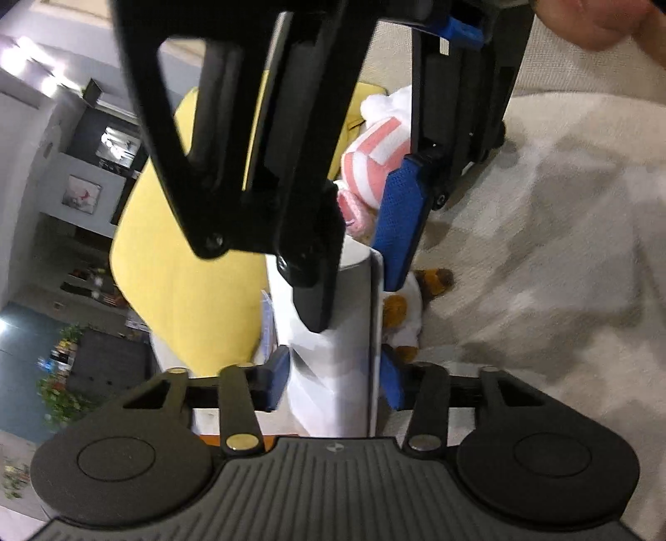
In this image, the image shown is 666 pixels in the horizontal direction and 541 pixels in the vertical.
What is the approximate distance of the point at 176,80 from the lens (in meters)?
1.529

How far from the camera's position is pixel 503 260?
0.163 m

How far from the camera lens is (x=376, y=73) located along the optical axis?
1.135 feet

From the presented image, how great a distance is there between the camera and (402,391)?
0.316ft

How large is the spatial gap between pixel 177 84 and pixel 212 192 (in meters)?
2.181

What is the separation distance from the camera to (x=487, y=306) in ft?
0.536

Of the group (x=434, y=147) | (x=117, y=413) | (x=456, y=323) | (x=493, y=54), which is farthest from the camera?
(x=456, y=323)

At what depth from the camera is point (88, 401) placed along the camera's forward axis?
2546 millimetres

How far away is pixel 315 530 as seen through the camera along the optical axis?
3.9 centimetres

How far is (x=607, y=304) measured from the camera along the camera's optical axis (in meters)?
0.109

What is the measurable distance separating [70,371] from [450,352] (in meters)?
4.124

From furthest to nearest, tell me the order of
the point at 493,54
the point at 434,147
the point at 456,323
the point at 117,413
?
1. the point at 456,323
2. the point at 434,147
3. the point at 493,54
4. the point at 117,413

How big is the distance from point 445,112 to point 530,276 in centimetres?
9.7

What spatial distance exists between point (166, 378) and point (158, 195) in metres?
0.439

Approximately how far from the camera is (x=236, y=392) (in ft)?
0.275

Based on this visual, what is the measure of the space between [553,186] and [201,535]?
0.208 metres

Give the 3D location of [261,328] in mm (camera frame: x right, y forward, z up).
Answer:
(-86, 356, -54)

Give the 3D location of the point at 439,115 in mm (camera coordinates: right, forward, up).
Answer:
(43, 113, 68)

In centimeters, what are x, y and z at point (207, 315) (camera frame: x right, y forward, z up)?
(-15.8, 36.7, -4.2)

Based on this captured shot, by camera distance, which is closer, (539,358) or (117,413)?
(117,413)

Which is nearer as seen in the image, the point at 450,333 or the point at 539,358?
the point at 539,358

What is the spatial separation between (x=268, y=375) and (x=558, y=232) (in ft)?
0.523

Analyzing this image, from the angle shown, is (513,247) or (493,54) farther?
(513,247)
